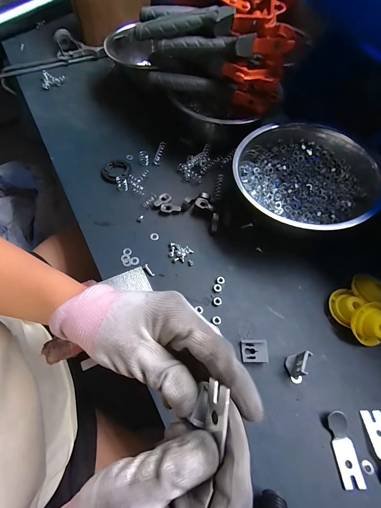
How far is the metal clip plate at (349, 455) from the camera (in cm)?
25.6
